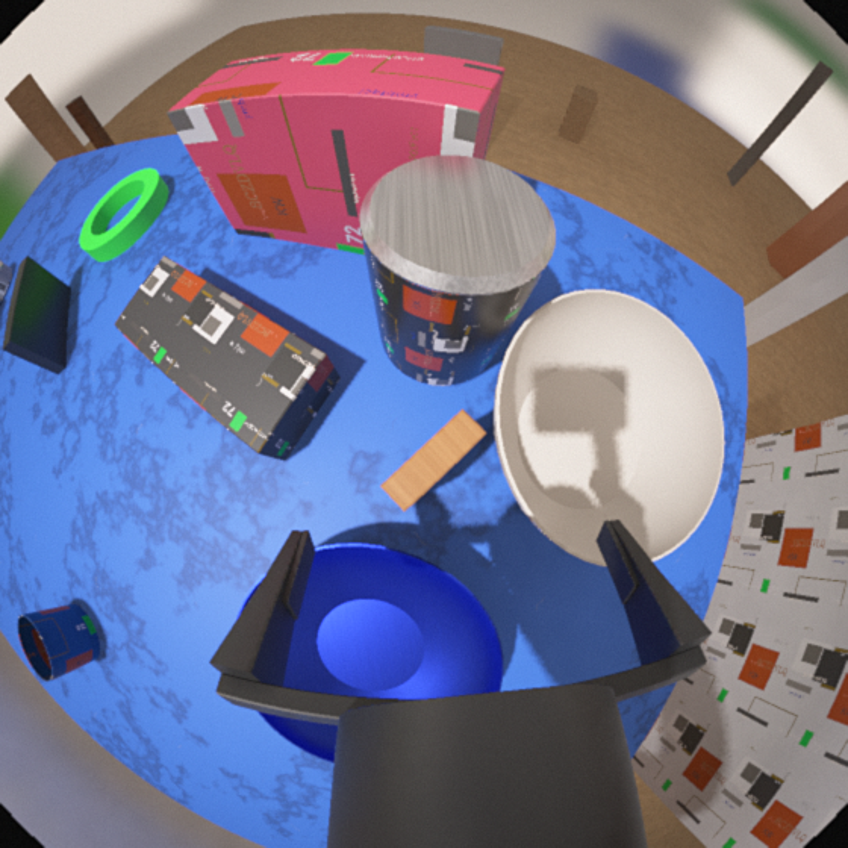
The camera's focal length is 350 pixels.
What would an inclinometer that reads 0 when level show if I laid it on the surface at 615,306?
78 degrees
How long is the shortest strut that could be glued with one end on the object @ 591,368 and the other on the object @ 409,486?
7 mm
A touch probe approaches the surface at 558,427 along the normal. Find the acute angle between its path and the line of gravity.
0 degrees
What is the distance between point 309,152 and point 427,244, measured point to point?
108 mm
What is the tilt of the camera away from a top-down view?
11 degrees
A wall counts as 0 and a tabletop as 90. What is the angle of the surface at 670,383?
25 degrees
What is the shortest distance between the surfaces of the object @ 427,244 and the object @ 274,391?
31 mm
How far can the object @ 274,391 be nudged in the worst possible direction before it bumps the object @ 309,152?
54 mm
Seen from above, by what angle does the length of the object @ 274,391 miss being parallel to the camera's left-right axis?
32 degrees
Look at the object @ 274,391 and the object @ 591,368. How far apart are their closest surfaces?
85 mm
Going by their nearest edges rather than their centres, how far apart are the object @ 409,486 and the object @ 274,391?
61 mm
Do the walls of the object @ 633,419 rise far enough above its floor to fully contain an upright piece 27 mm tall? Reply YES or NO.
YES
